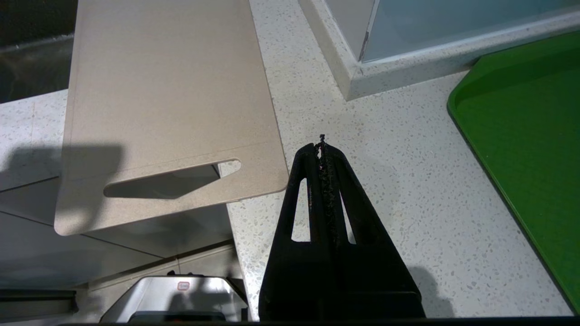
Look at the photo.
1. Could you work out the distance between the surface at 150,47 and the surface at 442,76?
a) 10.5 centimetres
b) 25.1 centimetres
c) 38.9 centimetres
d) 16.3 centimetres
c
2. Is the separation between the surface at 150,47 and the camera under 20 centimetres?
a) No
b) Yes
a
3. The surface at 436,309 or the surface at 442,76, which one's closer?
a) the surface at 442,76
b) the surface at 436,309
b
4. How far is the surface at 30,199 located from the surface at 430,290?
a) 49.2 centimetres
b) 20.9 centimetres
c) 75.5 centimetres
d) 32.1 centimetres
a
